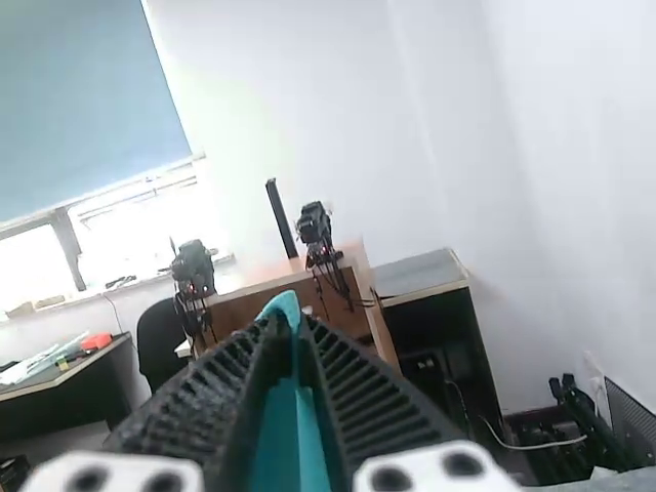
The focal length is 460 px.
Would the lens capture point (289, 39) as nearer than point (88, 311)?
Yes

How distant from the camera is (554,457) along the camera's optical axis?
135.1cm

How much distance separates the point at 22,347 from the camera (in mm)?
2101

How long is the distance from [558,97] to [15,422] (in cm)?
219.6

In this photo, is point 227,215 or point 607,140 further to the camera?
point 227,215

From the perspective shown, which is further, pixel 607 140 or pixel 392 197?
pixel 392 197

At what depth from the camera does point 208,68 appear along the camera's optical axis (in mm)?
1456

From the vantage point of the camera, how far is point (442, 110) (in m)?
1.317

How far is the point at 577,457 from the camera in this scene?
4.316ft

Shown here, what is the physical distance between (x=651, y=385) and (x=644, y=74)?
0.716 metres

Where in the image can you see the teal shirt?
(282,411)

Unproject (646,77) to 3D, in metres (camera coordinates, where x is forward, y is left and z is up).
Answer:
(0.691, -0.482, 0.243)

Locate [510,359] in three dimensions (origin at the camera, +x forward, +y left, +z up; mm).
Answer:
(1480, -598, -376)

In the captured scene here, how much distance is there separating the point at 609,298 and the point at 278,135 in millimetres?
1012

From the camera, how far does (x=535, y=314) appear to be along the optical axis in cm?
142.8

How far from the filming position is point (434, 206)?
1440mm

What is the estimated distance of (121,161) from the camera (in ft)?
5.304

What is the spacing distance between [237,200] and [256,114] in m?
0.292
